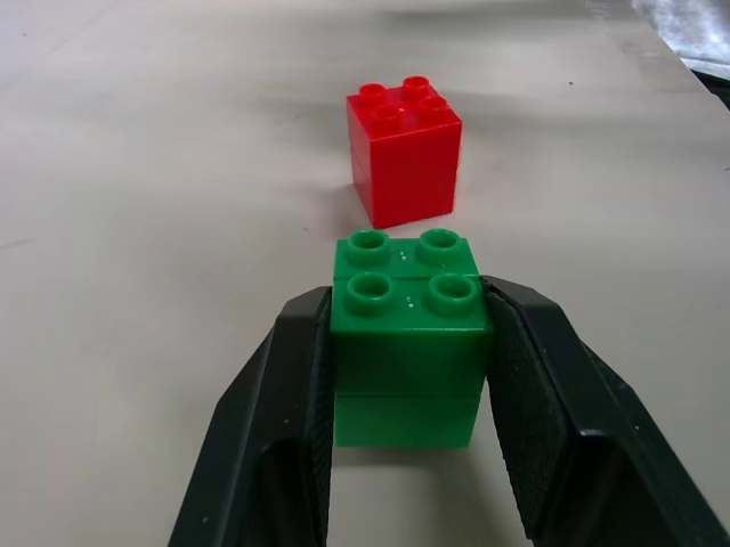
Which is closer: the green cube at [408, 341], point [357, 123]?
green cube at [408, 341]

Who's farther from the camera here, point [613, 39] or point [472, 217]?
point [613, 39]

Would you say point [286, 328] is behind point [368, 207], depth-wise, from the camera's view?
nope

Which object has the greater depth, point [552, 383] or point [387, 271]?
point [387, 271]

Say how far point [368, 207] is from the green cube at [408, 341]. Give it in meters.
0.086

